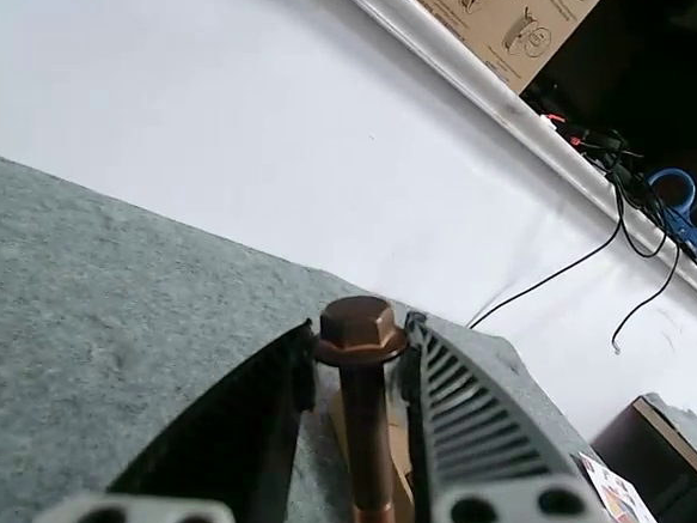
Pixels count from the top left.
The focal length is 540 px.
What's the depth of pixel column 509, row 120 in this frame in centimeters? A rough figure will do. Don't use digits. fifty-six centimetres
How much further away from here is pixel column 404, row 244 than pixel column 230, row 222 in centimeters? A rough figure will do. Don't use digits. eleven centimetres
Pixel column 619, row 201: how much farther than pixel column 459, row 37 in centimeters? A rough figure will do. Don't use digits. eighteen centimetres
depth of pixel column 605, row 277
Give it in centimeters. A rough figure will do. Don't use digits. eighty-two centimetres
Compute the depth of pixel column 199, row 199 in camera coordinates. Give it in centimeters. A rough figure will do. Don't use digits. forty-eight centimetres
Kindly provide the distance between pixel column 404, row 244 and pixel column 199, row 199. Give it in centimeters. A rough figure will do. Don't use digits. twenty-four centimetres
